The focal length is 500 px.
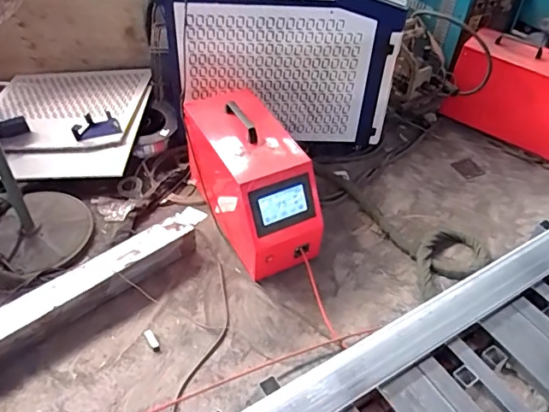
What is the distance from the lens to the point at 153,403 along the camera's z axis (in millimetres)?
1341

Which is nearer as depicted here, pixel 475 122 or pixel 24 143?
pixel 24 143

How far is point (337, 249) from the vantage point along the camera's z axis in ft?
5.891

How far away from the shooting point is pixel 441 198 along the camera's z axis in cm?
200.8

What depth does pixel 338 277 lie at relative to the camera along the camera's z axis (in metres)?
1.683

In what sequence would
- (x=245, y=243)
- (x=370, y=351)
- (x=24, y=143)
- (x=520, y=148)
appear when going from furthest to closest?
(x=520, y=148) > (x=24, y=143) > (x=245, y=243) > (x=370, y=351)

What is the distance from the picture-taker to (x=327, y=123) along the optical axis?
79.97 inches

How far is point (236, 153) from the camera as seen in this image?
156.8 centimetres

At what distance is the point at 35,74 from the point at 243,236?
4.493 feet

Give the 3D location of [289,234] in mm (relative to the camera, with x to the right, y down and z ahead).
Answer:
(50, 96, 1657)

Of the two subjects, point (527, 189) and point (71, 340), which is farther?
point (527, 189)

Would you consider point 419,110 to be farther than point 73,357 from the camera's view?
Yes

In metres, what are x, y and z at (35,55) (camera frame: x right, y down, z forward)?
(-1.091, -0.689, 2.268)

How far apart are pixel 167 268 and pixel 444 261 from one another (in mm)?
949

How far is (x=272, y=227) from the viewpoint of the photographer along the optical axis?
1.570 m

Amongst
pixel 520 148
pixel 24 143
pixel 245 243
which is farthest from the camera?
pixel 520 148

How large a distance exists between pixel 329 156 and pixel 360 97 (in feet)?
0.923

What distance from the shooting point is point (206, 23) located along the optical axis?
1.727 metres

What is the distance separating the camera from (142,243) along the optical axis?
159.9cm

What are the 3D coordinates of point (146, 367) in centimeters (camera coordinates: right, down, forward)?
(-36.4, 46.1, 141.4)

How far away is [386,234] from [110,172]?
3.503 ft

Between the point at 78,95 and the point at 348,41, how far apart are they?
4.103 ft

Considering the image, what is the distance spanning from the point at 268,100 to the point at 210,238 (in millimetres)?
600
